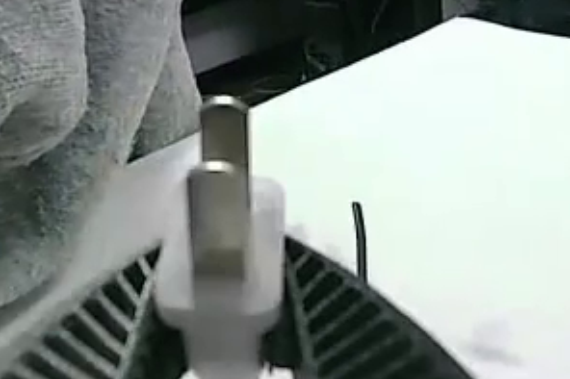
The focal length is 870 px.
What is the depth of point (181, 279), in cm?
11.4
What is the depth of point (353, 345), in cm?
10.5
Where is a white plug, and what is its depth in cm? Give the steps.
Position in the image: (224, 243)
Endpoints: (159, 269), (282, 288)
Apparent size = √((282 - 159)² + (288 - 269)²) = 124 px
Actual size ≈ 1.7 cm
Distance from the camera = focal length · actual size / apparent size = 870 · 1.7 / 124 = 11.9 cm
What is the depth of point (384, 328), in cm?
10.7
